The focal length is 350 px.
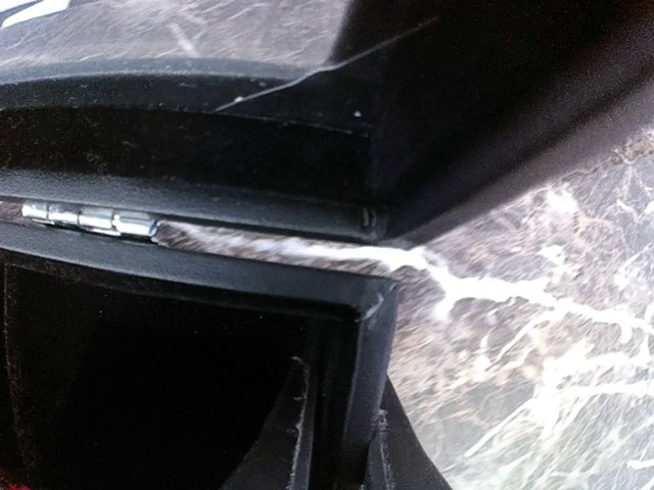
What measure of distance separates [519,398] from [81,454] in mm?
212

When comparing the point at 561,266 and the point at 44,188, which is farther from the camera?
the point at 561,266

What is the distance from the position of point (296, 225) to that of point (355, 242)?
2.3 centimetres

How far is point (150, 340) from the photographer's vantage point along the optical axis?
4.87 inches

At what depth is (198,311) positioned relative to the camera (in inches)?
4.99

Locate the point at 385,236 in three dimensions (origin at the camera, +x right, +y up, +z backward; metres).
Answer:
(0.026, 0.004, -0.132)

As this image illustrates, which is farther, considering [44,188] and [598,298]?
[598,298]

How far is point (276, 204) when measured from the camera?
0.128 meters

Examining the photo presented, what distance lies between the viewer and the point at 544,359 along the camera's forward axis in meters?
0.141

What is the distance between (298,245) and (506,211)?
94 millimetres

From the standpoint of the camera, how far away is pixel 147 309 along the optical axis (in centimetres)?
12.4

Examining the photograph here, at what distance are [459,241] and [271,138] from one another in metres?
0.087

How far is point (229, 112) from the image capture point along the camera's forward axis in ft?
0.428

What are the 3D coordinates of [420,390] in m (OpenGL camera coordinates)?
(0.043, -0.060, -0.133)

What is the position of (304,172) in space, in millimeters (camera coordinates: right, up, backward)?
(-5, 28, -130)

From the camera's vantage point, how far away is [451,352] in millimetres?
136

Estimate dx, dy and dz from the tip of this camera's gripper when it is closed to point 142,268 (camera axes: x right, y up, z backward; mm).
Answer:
(-47, 24, -4)

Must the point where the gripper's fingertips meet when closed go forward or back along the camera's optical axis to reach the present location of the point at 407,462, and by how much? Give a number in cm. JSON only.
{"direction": "back", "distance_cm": 3.6}

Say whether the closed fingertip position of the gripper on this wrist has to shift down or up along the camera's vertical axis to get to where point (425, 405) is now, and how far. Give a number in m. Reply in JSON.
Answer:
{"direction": "down", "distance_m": 0.038}

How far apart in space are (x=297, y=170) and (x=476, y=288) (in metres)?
0.089

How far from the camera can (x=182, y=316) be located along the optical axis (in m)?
0.126

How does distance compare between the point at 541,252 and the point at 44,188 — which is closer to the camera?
the point at 44,188

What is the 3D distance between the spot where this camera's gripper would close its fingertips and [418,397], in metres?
0.075

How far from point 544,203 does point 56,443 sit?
0.267 m

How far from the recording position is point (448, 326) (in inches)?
5.35
